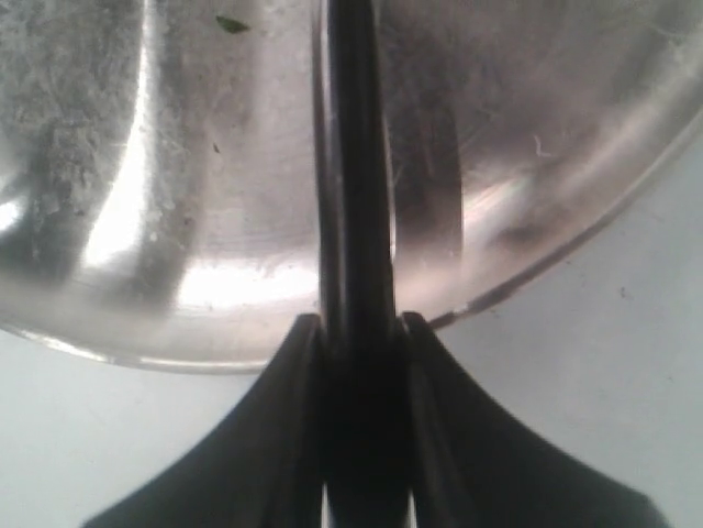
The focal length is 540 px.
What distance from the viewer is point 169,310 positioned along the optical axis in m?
0.148

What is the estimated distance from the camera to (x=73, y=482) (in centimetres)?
17.1

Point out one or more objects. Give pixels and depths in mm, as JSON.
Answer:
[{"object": "black knife", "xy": [354, 165], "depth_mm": 100}, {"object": "plate", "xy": [165, 165], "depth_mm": 139}]

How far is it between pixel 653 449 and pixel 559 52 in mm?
102

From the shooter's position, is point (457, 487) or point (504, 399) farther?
point (504, 399)

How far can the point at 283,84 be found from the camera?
13.0cm

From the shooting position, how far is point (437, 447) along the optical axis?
0.072 m

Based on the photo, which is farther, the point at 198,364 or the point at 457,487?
the point at 198,364

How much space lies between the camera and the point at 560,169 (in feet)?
0.415

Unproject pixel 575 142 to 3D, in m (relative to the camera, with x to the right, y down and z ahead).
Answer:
(0.051, -0.023, 0.125)

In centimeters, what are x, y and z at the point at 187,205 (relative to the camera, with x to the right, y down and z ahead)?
(-4.2, -0.9, 14.0)

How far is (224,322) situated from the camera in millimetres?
147

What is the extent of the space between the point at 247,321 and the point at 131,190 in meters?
0.046

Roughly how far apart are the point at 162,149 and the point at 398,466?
0.094 m

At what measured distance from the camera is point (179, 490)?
62 millimetres

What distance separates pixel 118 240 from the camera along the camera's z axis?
0.476 feet

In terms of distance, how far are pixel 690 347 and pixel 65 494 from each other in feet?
0.608
